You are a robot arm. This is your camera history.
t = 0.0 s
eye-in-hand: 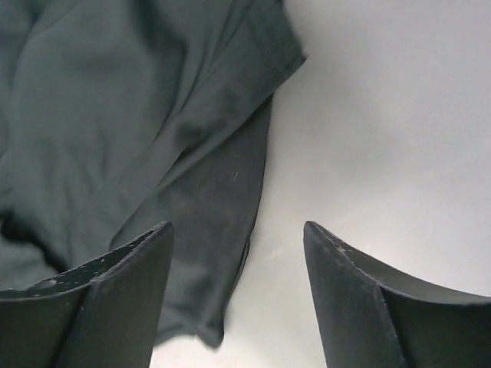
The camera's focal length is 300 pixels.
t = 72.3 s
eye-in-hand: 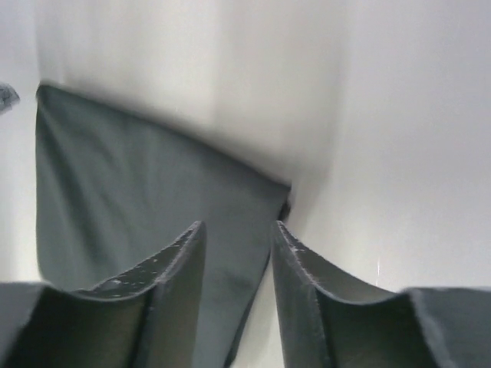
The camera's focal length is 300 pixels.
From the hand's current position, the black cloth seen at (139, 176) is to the left.
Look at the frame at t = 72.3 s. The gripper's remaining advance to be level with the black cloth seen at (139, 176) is 3.8 inches.
